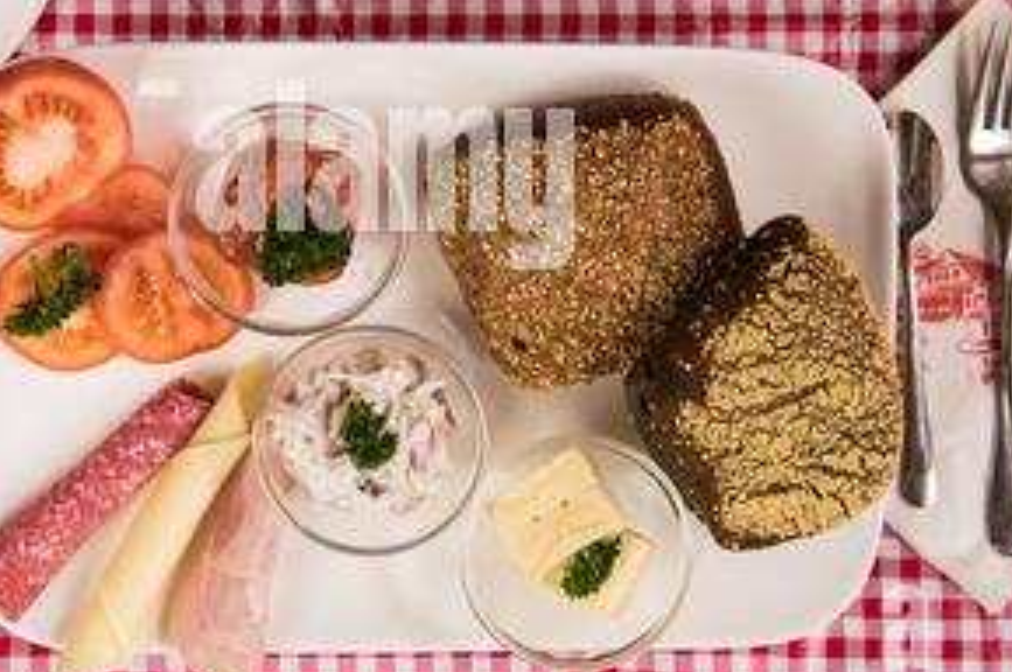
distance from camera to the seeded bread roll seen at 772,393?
~93.3 cm

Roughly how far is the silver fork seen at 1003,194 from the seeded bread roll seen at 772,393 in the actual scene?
~13.8 cm

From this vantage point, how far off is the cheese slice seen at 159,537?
~98.9 cm

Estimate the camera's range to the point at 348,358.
~98.1 cm

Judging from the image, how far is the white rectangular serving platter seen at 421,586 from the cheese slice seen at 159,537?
~9.7 cm

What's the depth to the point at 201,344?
~98.8 cm

